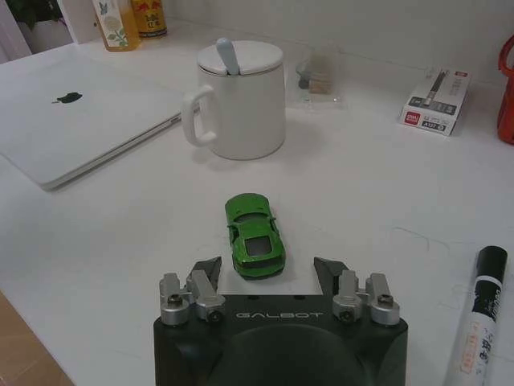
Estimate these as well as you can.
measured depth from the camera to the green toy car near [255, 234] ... 226 millimetres
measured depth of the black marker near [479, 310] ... 196 millimetres
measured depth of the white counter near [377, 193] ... 296 millimetres
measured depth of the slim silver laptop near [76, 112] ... 407 millimetres
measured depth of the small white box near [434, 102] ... 374 millimetres
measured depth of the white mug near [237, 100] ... 294 millimetres
